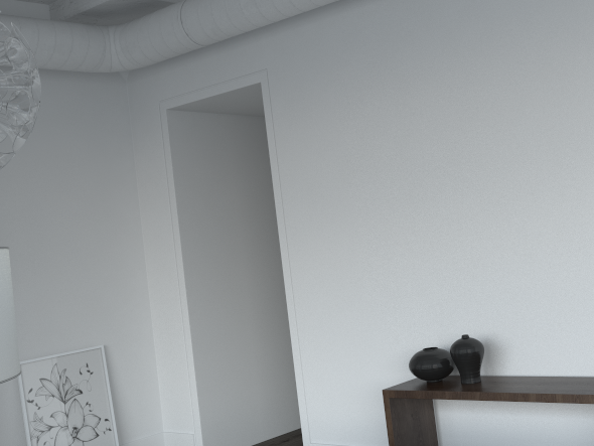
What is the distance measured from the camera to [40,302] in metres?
5.87

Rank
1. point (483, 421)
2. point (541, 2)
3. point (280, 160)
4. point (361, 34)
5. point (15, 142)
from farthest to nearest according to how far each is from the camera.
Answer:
point (280, 160) → point (361, 34) → point (483, 421) → point (541, 2) → point (15, 142)

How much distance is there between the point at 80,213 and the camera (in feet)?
20.2

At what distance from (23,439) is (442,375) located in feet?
9.03

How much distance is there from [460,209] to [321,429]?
66.2 inches

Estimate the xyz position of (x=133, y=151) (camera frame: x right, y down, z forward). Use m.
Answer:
(-1.18, -0.52, 6.52)

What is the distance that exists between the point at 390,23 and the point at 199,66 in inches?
62.8

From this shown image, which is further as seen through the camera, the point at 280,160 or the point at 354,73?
the point at 280,160

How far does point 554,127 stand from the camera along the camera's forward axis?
428 centimetres

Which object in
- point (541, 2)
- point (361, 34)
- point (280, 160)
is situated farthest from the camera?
point (280, 160)

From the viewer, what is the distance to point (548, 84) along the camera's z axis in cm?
428

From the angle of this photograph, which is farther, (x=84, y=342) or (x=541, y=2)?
(x=84, y=342)

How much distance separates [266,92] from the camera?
18.3 feet

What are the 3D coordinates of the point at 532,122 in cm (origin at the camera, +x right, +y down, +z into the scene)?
(116, -50, 435)

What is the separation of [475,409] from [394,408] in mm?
462

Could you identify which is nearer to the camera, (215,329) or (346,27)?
(346,27)

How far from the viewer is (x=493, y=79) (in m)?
4.48

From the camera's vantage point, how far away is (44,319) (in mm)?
5878

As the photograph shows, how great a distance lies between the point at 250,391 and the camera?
21.6ft

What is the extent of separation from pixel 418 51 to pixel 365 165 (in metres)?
0.72

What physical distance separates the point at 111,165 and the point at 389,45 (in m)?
2.40

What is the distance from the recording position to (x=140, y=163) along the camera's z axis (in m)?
6.48

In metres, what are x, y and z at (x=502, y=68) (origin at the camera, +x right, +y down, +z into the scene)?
(1.04, -0.78, 4.45)
